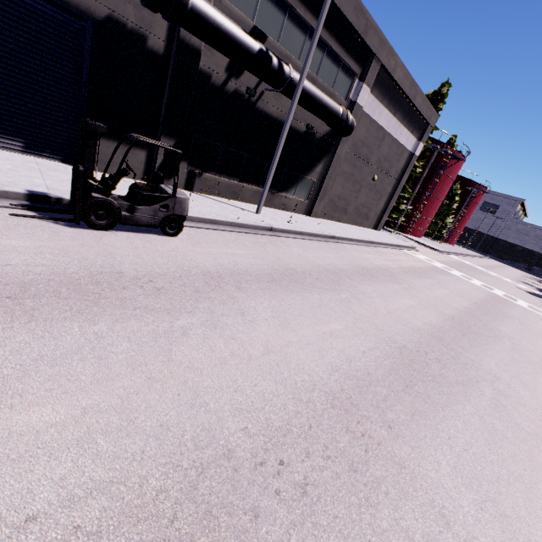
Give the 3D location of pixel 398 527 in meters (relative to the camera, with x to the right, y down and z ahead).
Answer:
(1.24, 2.49, 2.63)

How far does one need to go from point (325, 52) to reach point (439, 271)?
14.9 m

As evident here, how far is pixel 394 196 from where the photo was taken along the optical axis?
25.9 metres

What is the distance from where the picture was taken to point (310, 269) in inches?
357

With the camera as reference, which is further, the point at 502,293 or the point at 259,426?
the point at 502,293

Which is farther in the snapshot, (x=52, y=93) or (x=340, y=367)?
(x=52, y=93)

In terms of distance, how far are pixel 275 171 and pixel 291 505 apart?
15389 mm

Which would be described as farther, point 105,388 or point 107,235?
point 107,235

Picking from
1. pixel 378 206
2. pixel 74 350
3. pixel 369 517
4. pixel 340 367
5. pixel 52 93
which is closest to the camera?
pixel 369 517

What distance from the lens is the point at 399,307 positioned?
8.63 m

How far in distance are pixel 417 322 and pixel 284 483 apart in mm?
6855

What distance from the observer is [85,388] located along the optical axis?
2818mm

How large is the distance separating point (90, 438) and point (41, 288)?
8.54 feet

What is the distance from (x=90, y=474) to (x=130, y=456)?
306mm

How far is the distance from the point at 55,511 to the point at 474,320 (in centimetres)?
1251

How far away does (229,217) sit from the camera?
35.4 ft

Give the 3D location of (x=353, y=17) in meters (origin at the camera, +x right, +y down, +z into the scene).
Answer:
(4.13, -12.69, 13.56)

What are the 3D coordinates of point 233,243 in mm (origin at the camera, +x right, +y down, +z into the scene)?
(-1225, -895, 8812)

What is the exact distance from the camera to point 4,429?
7.43ft

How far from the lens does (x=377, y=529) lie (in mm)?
2545

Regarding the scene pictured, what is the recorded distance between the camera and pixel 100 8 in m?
8.18

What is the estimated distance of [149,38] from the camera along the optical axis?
30.3 feet

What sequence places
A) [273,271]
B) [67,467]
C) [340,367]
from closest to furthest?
[67,467], [340,367], [273,271]
